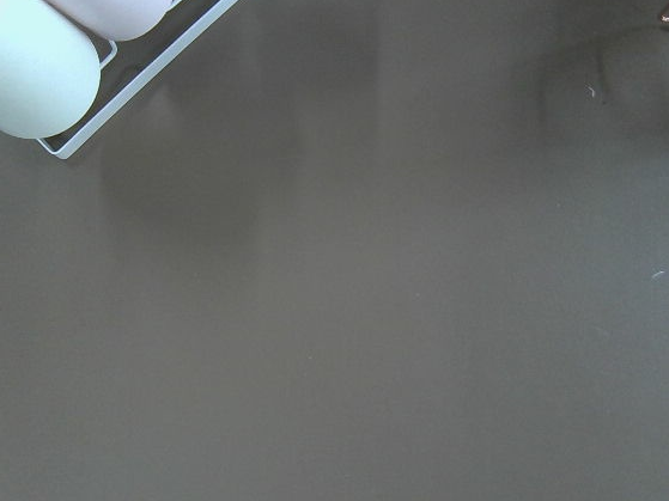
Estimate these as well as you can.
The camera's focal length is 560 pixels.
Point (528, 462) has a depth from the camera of 37.6 cm.
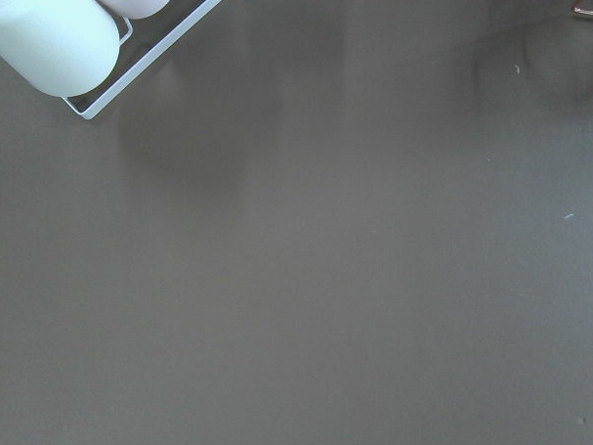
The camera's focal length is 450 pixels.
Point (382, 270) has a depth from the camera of 38.7 cm.
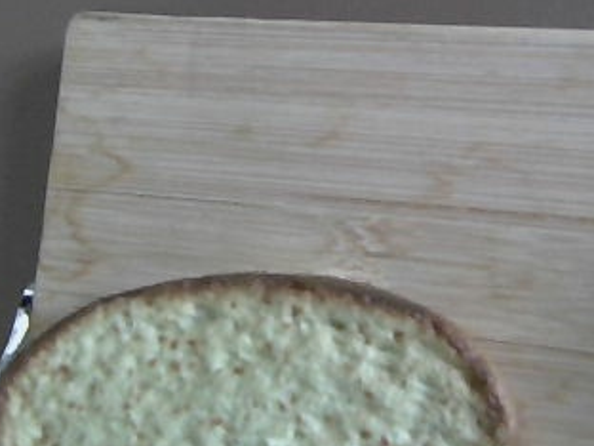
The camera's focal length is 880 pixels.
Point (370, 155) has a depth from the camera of 18.2 cm.
